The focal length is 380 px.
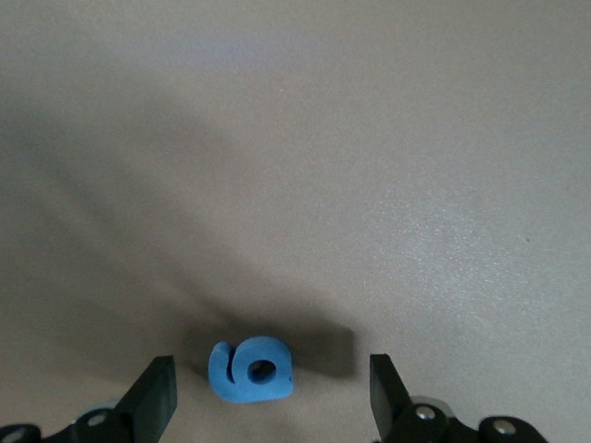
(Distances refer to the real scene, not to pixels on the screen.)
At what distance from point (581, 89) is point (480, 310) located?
4.06 inches

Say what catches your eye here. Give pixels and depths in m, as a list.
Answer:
- small blue letter [251, 368]: 0.157 m

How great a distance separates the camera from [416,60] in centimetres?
15.6

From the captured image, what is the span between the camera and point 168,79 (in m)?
0.15

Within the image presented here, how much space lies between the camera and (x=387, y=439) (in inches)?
3.60

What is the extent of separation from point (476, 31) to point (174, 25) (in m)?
0.12

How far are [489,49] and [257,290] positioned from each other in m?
0.14

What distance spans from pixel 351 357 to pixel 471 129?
109 millimetres

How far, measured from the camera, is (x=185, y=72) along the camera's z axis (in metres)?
0.15

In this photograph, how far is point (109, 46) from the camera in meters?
0.15

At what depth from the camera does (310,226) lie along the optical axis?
15.8cm

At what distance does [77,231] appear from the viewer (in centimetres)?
15.3

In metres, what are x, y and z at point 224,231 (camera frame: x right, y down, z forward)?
(-0.029, 0.004, 0.156)

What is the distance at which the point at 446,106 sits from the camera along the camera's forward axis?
158 mm

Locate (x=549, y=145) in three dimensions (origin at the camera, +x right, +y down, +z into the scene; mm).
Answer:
(108, -32, 161)
